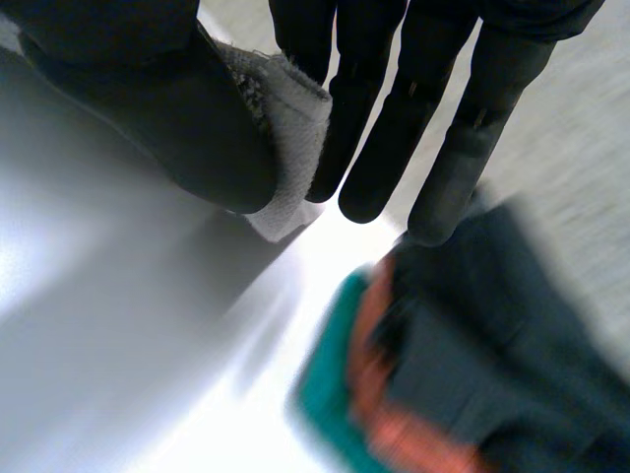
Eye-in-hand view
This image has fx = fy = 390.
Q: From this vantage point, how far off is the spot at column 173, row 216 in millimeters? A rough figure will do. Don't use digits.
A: Two hundred sixty-six millimetres.
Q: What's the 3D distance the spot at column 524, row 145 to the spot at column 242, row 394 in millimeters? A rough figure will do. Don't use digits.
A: Five hundred four millimetres.
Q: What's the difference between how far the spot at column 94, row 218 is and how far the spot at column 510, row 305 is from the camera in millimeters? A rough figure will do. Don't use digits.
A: Forty-four millimetres.
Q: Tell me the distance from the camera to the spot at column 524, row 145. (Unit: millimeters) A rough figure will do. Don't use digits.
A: Five hundred thirty-three millimetres.
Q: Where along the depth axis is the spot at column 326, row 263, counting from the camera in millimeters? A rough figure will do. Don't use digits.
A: Three hundred seventy-eight millimetres.
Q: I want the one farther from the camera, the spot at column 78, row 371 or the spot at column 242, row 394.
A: The spot at column 242, row 394.
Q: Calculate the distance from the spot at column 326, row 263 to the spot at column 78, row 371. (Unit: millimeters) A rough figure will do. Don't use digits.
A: Two hundred forty-two millimetres.
